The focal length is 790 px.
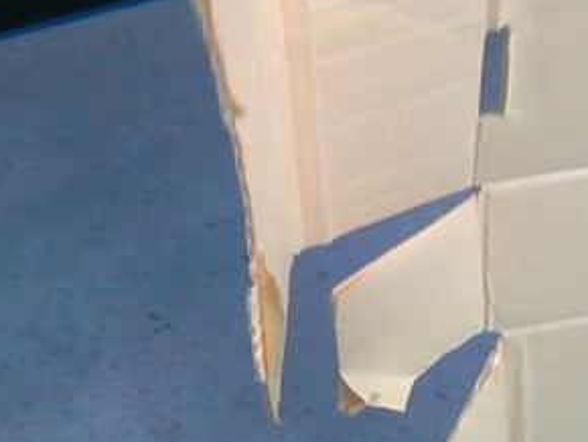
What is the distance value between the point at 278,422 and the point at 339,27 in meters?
0.304

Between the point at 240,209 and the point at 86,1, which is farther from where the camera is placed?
the point at 86,1

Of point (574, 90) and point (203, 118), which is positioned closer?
point (574, 90)

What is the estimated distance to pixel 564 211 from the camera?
167 mm

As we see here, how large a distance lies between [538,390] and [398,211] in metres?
0.067

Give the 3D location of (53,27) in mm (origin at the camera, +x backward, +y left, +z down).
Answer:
(-582, 183, -147)

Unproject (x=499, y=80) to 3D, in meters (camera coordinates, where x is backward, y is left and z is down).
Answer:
(-0.147, -0.038, -0.026)

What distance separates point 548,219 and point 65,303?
31.8 cm

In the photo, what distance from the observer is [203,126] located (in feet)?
1.816

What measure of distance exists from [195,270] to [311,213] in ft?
1.070

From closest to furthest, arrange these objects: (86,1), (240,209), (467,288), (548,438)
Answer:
1. (467,288)
2. (548,438)
3. (240,209)
4. (86,1)

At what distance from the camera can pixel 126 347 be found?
42.1cm

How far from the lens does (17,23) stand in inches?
22.98

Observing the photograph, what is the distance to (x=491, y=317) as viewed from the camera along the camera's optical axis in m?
0.180

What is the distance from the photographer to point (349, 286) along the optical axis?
155 millimetres

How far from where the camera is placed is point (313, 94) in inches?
5.28

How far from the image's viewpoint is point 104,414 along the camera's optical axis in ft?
1.292

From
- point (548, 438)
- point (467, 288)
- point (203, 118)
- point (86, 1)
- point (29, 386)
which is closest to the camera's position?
point (467, 288)

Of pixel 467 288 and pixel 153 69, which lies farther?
pixel 153 69

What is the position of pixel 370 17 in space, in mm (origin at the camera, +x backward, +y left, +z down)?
(-130, -13, -34)

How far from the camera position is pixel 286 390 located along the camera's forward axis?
432 millimetres

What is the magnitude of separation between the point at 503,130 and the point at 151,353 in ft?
1.006

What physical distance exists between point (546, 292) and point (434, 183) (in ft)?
0.139
